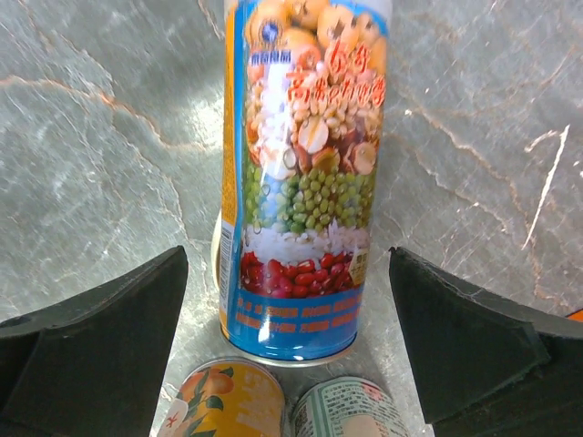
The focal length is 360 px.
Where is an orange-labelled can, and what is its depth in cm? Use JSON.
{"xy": [230, 398], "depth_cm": 17.1}
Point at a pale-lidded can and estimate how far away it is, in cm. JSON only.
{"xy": [306, 67], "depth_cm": 11.4}
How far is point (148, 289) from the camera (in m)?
0.110
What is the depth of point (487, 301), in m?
0.091
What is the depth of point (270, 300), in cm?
12.8
